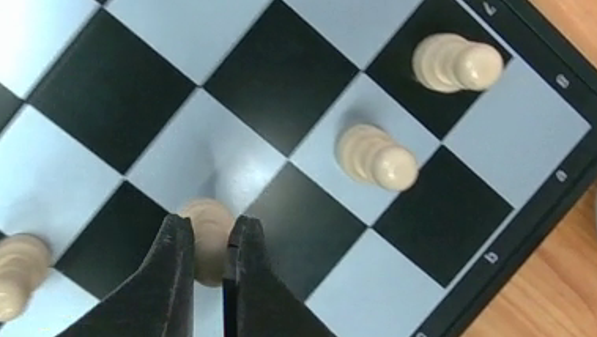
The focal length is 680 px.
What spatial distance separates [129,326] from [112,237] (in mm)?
102

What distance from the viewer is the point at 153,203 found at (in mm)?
182

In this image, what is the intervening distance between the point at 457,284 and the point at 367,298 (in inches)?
1.09

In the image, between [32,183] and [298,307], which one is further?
[32,183]

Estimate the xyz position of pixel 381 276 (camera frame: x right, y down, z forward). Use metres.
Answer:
(0.024, 0.031, 0.201)

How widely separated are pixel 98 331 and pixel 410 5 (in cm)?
13.4

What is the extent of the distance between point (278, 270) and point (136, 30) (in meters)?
0.077

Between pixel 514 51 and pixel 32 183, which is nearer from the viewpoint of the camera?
pixel 32 183

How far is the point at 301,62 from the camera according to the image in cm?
18.3

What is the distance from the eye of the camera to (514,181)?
0.204 metres

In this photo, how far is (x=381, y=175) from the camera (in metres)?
0.167

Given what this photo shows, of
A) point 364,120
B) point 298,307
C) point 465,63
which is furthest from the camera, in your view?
point 364,120

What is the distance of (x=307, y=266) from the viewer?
19.6 cm

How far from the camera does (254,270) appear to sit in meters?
0.109

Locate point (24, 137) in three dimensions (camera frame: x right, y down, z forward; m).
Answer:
(-0.072, -0.008, 0.171)

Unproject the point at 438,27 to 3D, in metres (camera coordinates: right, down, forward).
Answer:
(0.038, -0.039, 0.189)

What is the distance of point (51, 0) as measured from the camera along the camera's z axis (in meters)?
0.166

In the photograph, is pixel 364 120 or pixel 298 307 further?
pixel 364 120

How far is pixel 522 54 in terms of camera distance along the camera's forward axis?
0.196 meters

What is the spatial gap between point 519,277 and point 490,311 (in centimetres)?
1.4

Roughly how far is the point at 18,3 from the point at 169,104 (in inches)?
1.80

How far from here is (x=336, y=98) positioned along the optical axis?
187 mm

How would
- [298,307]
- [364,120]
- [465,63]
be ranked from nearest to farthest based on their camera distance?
[298,307]
[465,63]
[364,120]
